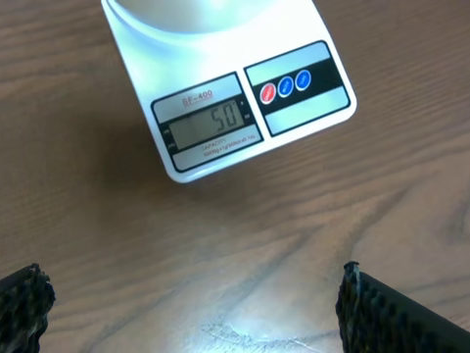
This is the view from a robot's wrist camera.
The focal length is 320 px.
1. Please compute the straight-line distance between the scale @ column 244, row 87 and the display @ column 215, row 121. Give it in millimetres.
33 mm
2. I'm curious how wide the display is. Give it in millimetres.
20 mm
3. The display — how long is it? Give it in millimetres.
50 mm
